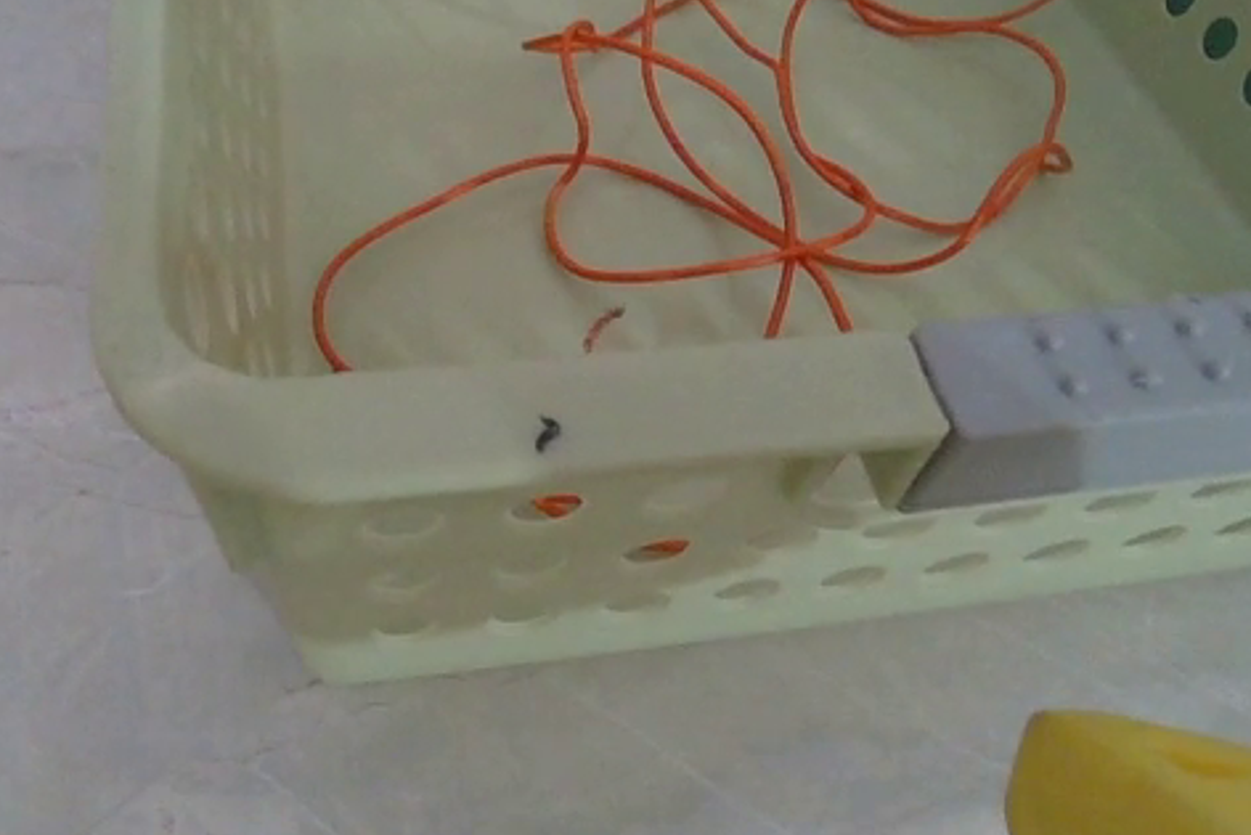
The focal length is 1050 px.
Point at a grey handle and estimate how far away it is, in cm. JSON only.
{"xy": [1130, 390], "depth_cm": 8.1}
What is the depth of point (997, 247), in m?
0.200
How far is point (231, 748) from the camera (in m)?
0.143
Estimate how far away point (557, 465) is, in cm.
7.8
